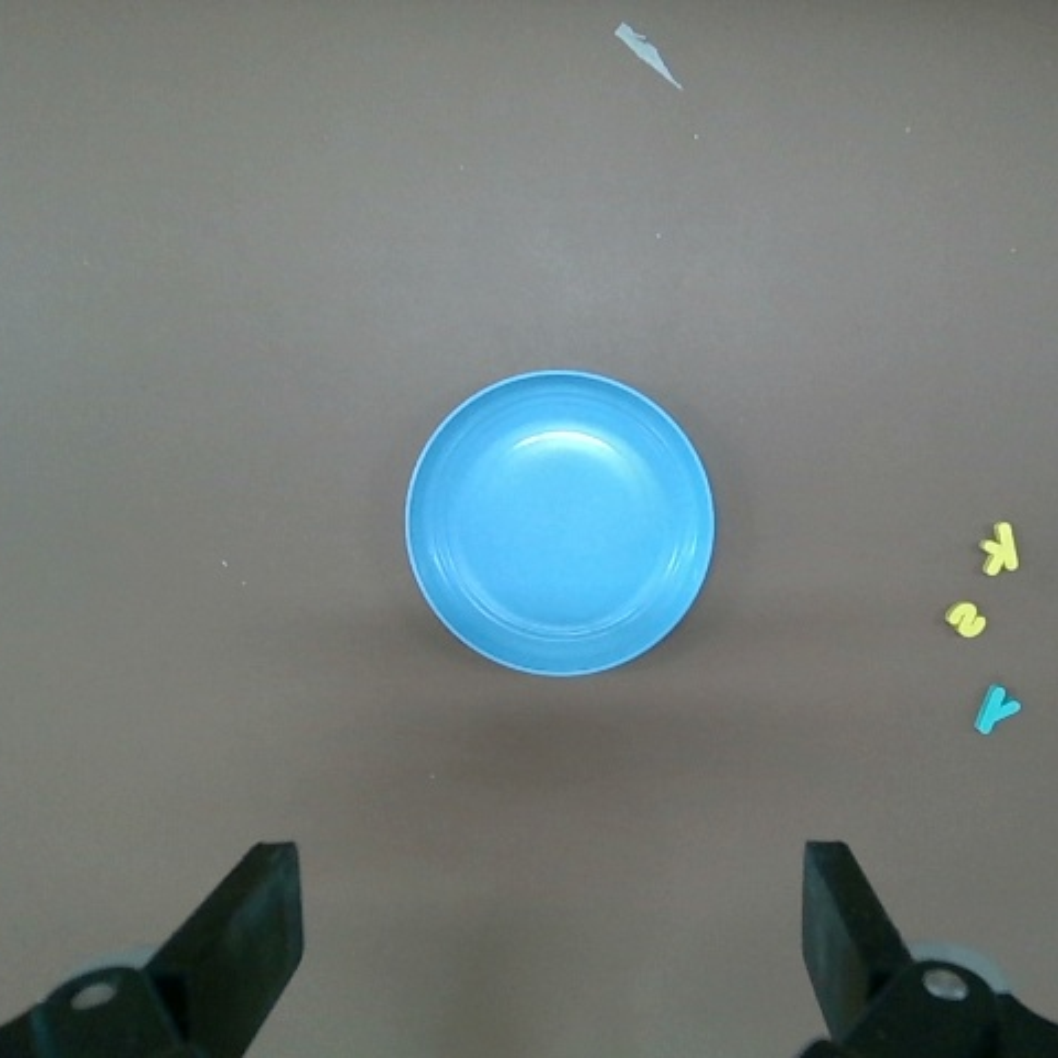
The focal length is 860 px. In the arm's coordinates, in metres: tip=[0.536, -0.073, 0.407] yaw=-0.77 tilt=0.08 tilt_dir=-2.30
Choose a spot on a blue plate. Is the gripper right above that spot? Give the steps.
Blue plate: pixel (563, 523)
Where the gripper would land: (591, 532)
Gap right in the image ~ -0.018 m
Gap up in the image ~ 0.007 m
Image right, in the arm's axes = (cos(yaw), sin(yaw)) = (cos(-0.77), sin(-0.77)) = (0.718, -0.696)
Image up, in the arm's axes = (-sin(yaw), cos(yaw)) = (0.696, 0.718)
Move = gap right * image right + gap up * image up = -0.018 * (0.718, -0.696) + 0.007 * (0.696, 0.718) = (-0.008, 0.018) m
New position = tip + move = (0.536, -0.073) + (-0.008, 0.018) = (0.528, -0.055) m
Distance to move = sqrt((-0.008)**2 + 0.018**2) = 0.01970 m
Lined up (within 0.02 m)? 0.01970 < 0.02, so yes
